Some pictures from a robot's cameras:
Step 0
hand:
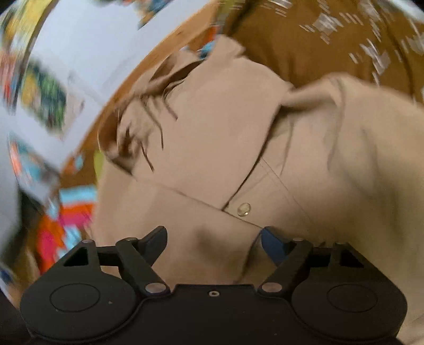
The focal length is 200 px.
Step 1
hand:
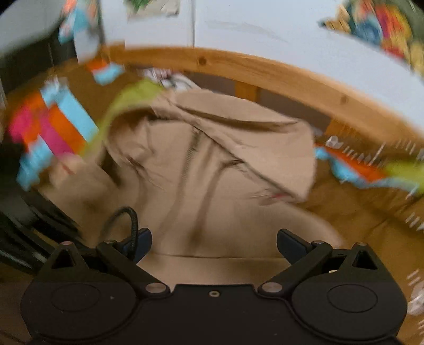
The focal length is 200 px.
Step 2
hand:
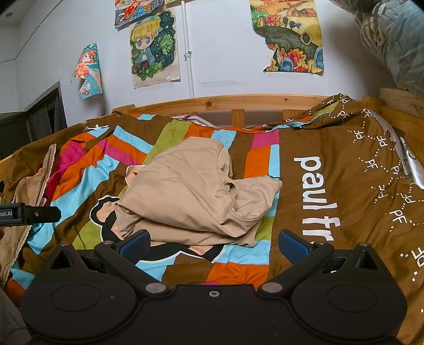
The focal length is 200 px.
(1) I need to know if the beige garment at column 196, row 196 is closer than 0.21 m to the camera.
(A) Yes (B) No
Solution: B
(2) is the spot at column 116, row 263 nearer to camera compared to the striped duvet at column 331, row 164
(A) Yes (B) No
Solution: A
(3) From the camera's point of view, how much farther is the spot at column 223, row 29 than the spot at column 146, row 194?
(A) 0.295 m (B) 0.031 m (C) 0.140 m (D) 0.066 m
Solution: A
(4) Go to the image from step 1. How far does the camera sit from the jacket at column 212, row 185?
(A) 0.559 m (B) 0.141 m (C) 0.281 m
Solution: C
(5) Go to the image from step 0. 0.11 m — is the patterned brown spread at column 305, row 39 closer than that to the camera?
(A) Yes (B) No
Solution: B
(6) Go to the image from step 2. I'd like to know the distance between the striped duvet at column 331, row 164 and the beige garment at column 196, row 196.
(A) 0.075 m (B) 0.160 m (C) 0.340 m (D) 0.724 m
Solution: C
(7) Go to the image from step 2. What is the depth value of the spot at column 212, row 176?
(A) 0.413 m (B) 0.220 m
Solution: A
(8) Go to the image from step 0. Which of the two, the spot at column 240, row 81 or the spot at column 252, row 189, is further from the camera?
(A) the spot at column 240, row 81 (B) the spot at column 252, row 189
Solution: A
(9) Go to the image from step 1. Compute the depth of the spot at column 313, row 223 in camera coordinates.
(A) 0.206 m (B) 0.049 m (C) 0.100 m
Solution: A
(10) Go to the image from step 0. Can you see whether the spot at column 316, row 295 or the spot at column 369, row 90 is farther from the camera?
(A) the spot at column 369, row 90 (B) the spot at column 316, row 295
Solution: A
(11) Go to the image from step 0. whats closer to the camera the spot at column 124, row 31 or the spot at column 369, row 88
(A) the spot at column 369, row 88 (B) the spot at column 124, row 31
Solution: A
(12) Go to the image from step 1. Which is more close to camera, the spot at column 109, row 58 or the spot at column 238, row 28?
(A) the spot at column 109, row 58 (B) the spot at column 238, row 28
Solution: B
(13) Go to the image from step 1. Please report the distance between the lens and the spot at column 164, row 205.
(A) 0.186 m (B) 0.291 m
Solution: B
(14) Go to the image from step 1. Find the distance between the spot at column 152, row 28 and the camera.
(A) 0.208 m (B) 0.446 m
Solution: B
